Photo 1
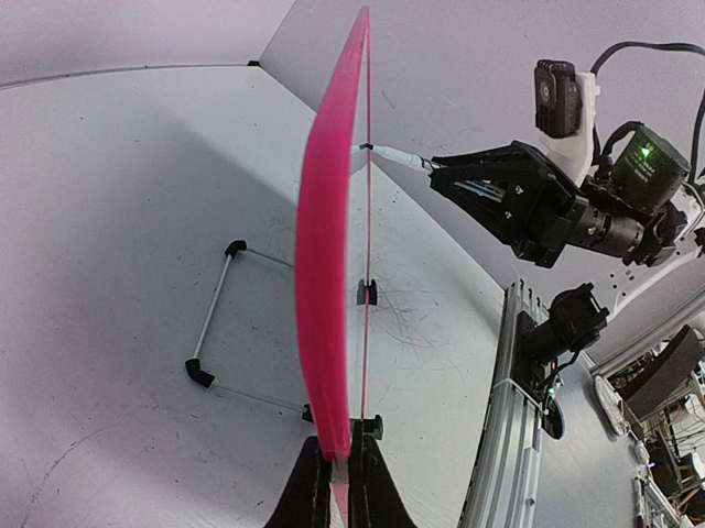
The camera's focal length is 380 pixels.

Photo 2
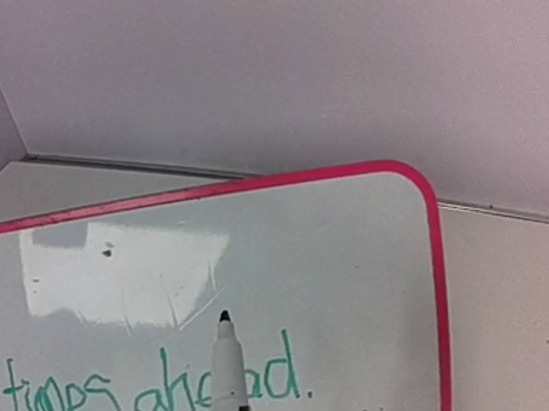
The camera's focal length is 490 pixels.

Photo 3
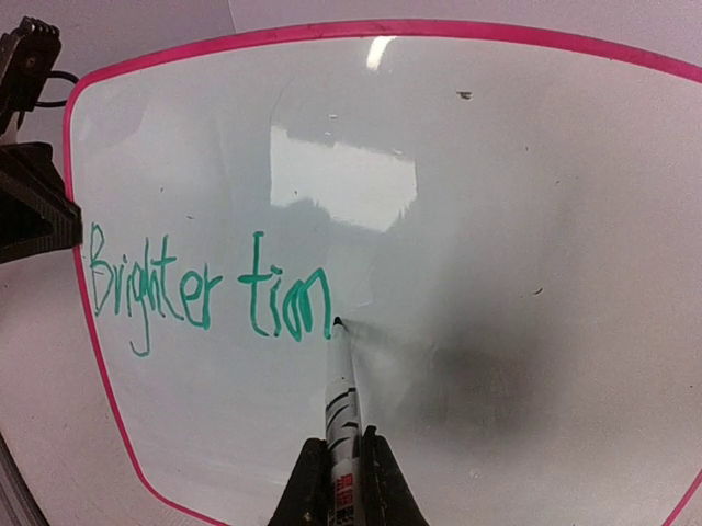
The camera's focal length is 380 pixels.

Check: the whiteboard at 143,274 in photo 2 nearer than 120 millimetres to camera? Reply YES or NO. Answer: NO.
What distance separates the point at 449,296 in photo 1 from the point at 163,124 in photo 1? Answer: 478 millimetres.
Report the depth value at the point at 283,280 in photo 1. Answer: 382 millimetres.
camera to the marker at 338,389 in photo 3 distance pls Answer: 106 millimetres.
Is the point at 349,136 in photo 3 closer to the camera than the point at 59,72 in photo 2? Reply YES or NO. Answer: YES.
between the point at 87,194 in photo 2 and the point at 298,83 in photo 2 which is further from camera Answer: The point at 87,194 in photo 2.
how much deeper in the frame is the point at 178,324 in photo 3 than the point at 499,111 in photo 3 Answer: 57 millimetres.
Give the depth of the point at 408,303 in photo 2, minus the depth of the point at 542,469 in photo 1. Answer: -188 millimetres.
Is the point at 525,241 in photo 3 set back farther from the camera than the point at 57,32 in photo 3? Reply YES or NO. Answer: NO.
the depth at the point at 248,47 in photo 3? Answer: 116 millimetres.
